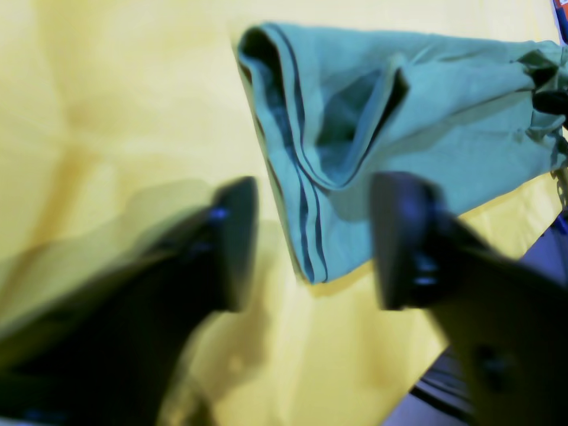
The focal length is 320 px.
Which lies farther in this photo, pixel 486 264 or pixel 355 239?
pixel 355 239

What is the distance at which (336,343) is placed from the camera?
0.17m

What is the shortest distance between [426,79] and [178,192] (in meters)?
0.20

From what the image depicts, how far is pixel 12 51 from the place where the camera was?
0.358ft

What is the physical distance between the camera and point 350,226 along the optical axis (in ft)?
0.60

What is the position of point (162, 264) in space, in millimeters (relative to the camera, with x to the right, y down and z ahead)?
(-28, 12, 78)

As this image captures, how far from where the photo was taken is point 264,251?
0.15 meters

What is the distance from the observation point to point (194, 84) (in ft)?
0.48

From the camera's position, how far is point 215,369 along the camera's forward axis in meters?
0.13

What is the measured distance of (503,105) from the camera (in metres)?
0.34

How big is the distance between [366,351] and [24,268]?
0.16m

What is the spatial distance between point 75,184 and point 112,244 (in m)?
0.02

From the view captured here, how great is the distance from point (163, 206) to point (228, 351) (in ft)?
0.21

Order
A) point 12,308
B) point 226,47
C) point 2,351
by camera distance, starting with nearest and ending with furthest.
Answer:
point 2,351 → point 12,308 → point 226,47

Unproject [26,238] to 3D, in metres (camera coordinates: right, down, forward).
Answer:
(-0.077, 0.008, 0.106)

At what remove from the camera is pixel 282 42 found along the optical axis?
0.16 m

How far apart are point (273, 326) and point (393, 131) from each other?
13.8 cm

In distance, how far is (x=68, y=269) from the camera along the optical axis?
0.11 meters

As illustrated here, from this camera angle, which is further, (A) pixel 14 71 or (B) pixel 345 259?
(B) pixel 345 259

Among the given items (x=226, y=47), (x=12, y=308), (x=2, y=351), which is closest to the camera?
(x=2, y=351)

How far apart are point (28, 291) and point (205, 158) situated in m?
0.07

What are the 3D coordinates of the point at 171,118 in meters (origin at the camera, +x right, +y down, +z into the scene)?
(-0.045, -0.039, 0.137)
